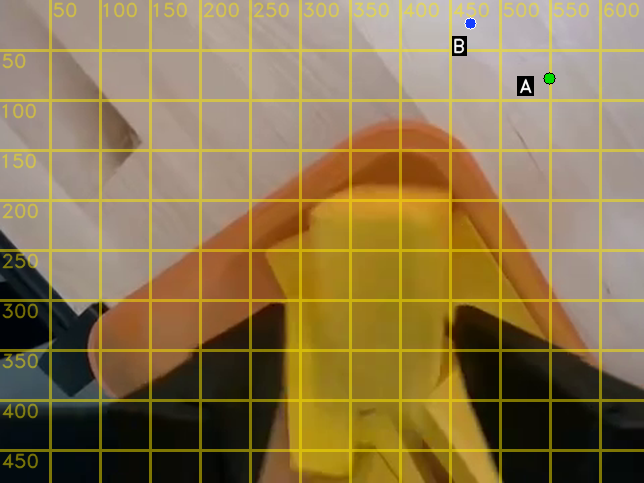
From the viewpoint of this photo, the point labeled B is 145 millimeters away.
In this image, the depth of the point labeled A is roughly 144 millimeters.
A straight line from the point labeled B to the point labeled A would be 33 millimeters long.
